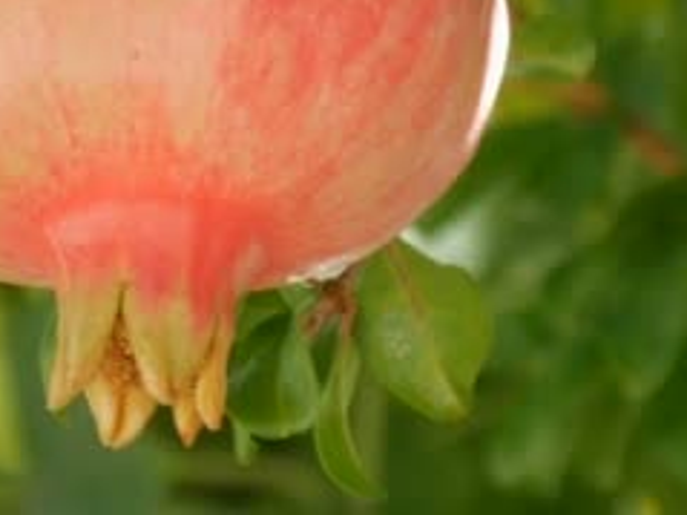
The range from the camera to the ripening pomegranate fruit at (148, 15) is fifty-three centimetres.
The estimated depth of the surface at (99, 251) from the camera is fifty-four centimetres.
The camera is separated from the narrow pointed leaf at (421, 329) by sixty centimetres.
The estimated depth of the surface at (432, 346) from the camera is sixty centimetres.
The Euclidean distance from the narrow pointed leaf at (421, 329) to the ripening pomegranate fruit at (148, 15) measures nine centimetres.
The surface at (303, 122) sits fifty-three centimetres from the camera.
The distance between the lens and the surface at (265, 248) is fifty-five centimetres.
